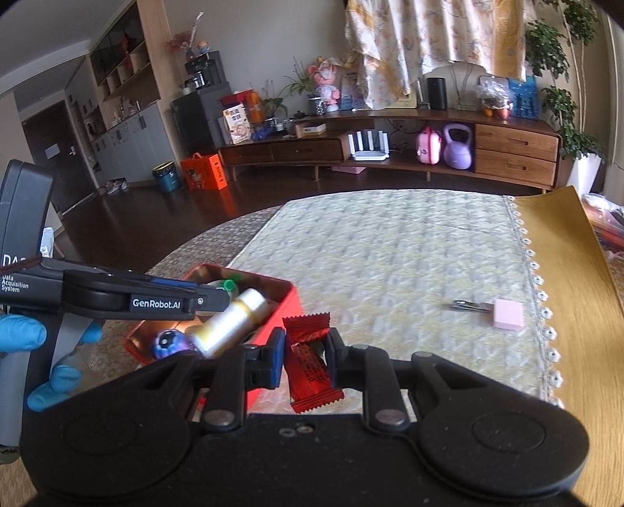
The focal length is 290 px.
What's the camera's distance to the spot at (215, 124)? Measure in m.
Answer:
Close to 2.197 m.
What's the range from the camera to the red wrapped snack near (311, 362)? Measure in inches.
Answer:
I'd say 5.1 in.
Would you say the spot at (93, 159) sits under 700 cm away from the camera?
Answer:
Yes
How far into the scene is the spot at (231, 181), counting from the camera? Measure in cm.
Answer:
Estimated at 243.3 cm.
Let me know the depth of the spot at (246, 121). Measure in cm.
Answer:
The depth is 219.9 cm.
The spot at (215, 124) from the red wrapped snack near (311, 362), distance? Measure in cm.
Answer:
Close to 254.4 cm.
